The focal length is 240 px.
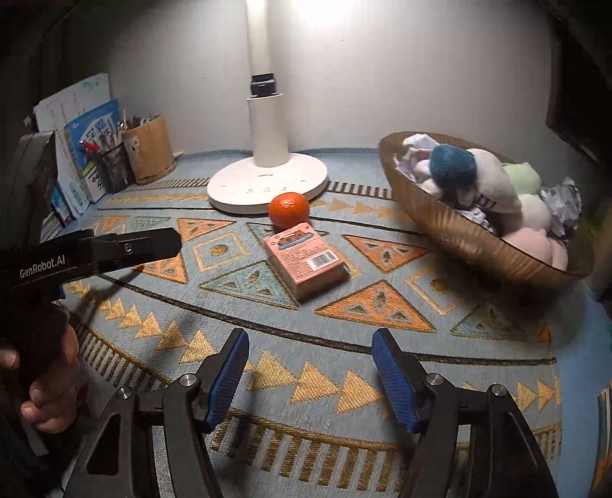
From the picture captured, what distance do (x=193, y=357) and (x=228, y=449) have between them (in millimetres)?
69

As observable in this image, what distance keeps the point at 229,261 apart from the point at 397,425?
0.188 metres

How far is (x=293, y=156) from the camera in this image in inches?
12.99

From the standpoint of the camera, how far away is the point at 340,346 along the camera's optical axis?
0.489 feet

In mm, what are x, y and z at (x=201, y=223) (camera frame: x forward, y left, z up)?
(253, 126, 55)

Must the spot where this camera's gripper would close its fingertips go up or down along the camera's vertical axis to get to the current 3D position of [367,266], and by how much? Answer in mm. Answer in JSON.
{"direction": "up", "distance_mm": 40}

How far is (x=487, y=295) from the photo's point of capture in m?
0.166

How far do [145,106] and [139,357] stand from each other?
19.89 inches

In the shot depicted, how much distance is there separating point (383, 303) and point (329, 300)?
0.041 m

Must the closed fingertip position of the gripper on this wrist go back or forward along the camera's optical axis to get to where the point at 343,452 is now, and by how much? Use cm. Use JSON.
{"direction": "back", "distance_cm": 2.7}

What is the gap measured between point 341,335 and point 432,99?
338 mm

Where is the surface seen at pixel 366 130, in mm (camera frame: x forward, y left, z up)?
(307, -88, 214)

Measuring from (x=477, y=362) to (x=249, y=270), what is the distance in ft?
0.649

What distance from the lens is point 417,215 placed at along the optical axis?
0.166m

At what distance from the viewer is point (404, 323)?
6.19 inches

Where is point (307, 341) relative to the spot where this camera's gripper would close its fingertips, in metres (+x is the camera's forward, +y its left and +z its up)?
(0.024, 0.002, -0.011)

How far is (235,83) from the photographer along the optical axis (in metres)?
0.285

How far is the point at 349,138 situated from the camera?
1.063 ft

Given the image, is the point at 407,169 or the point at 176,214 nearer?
the point at 407,169

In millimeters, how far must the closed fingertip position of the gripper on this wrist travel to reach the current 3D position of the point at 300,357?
26

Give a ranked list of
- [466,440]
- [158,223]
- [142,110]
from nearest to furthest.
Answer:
[466,440]
[158,223]
[142,110]

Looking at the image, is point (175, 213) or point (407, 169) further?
point (175, 213)

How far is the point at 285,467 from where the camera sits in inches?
3.80

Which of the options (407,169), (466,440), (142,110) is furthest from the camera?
(142,110)

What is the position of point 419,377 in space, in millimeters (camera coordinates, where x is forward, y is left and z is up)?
(75, -41, -40)

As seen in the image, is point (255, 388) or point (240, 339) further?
point (255, 388)

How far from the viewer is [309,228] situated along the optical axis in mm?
199
